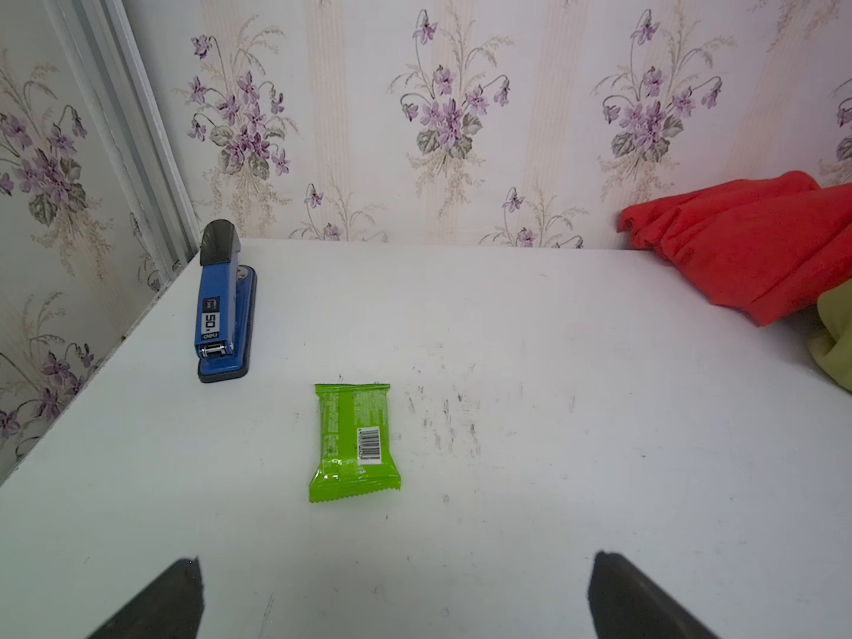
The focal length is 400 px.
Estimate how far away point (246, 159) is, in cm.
46.1
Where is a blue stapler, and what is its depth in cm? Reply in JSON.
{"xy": [227, 292], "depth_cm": 31.9}
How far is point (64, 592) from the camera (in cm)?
20.4
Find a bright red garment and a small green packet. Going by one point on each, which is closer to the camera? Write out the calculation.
Bright red garment: pixel (764, 243), depth: about 34.4 cm
Small green packet: pixel (357, 469), depth: about 23.9 cm
Compare the depths: 23.9 < 34.4
Closer to the camera: small green packet
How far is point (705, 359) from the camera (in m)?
0.32
